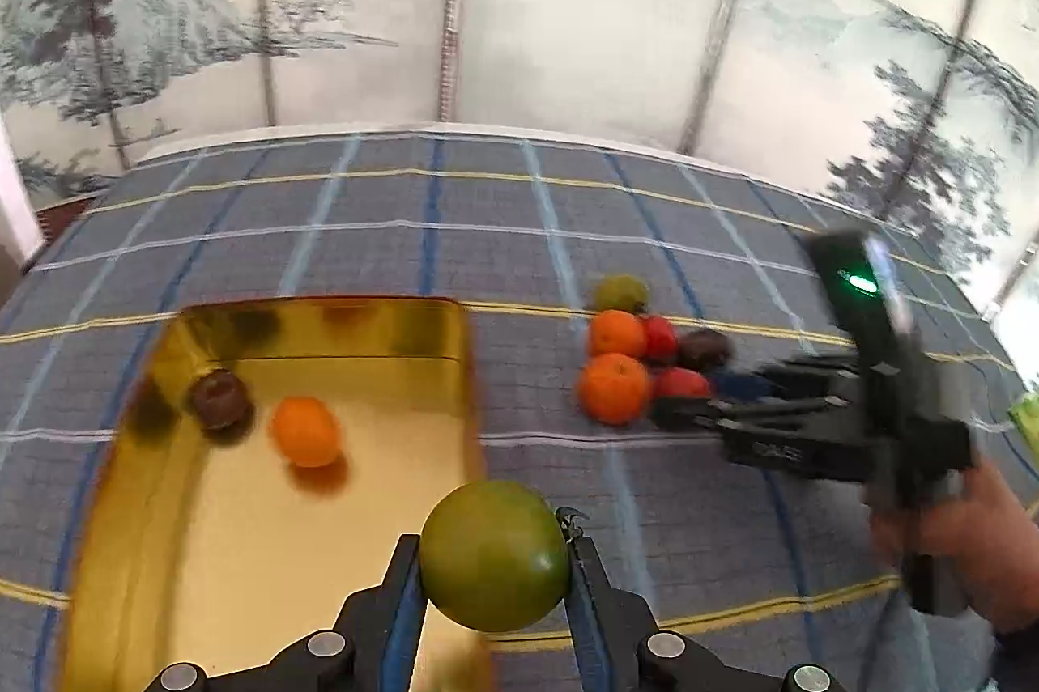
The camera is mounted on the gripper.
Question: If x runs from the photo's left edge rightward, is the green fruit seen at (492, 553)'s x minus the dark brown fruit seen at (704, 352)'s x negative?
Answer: yes

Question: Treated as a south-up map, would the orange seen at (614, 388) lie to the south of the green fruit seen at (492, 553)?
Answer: yes

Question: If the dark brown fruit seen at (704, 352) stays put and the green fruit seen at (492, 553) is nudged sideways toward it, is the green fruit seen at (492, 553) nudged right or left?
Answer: right

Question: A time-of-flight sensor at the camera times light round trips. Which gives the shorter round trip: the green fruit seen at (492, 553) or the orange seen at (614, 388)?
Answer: the green fruit

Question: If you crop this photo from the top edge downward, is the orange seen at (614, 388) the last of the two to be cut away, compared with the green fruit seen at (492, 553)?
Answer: no

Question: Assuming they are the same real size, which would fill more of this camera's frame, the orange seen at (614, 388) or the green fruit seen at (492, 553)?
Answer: the green fruit

